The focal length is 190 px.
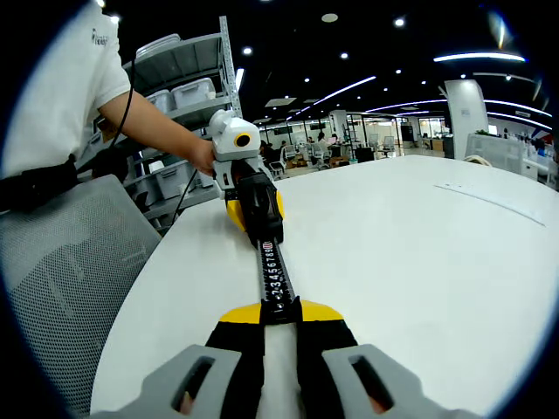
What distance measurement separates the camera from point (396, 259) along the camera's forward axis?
0.147 meters

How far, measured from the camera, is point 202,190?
3.764 ft

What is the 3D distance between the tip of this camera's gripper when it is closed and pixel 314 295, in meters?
0.023

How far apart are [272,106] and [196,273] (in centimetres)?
589.5

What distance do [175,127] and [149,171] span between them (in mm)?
2800

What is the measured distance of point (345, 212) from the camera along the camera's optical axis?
0.901 feet

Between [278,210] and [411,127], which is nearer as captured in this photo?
[278,210]

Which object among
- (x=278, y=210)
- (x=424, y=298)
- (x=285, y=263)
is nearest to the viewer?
(x=424, y=298)

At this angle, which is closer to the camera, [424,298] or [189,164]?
[424,298]

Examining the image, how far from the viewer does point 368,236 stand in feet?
0.650

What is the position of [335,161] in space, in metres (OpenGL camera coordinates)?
(1.296, 1.339, -4.205)

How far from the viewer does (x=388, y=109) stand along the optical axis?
15.370 feet

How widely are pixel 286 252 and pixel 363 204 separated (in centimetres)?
16.8

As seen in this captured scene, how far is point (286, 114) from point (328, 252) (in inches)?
232.92

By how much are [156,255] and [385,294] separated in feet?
1.072

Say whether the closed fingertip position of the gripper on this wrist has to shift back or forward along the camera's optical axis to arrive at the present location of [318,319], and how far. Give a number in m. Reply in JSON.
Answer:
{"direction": "back", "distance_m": 0.043}

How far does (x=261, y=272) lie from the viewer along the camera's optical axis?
16.0cm

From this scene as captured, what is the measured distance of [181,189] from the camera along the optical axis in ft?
3.533

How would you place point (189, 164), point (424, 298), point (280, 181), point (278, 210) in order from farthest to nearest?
point (189, 164) > point (280, 181) > point (278, 210) > point (424, 298)

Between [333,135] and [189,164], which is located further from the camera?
[333,135]

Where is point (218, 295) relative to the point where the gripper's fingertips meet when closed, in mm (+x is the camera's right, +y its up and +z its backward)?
(-63, -12, -28)

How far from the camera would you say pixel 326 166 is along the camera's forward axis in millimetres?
4784

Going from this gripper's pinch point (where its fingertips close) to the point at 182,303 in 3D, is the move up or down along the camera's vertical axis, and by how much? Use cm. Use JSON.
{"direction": "down", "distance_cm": 2.3}

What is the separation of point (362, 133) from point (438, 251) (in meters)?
5.967

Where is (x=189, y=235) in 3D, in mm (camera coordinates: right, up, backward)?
(-175, -36, -319)

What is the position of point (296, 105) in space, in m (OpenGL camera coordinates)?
(0.442, 3.452, -4.983)

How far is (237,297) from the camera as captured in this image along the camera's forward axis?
0.485 feet
